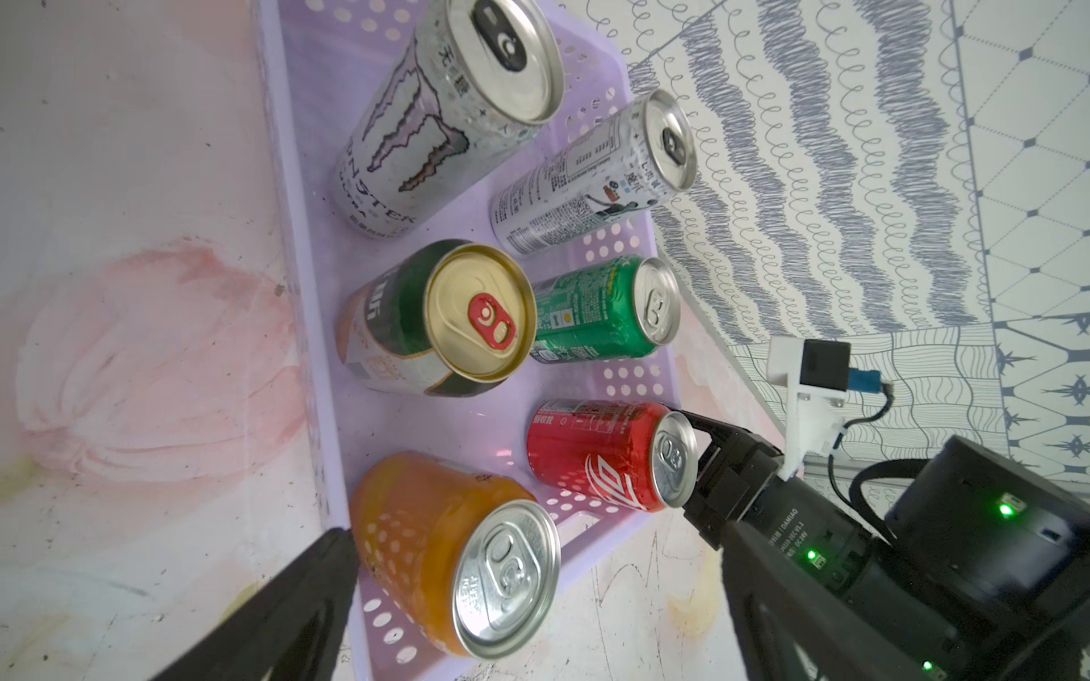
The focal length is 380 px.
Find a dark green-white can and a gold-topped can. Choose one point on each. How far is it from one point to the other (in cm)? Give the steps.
Dark green-white can: pixel (611, 306), depth ≈ 24.0 cm
Gold-topped can: pixel (437, 327), depth ≈ 14.6 cm
Offset in the image plane ≈ 8.5 cm
Depth offset = 24.0 − 14.6 = 9.4 cm
Distance = √(offset in the image plane² + depth offset²) = √(8.5² + 9.4²) = 12.7 cm
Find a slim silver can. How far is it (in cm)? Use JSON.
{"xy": [467, 97], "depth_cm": 13.2}
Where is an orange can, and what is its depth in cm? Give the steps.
Pixel: (456, 535)
Edge pixels: (396, 602), (523, 487)
Size in pixels = √((523 − 396)² + (602 − 487)²) = 171 px
Real size ≈ 7.0 cm
Depth = focal length × real size ÷ size in pixels = 380 × 7.0 ÷ 171 = 15.6 cm
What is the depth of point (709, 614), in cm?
46.2
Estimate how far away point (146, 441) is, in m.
0.17
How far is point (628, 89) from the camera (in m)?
0.32
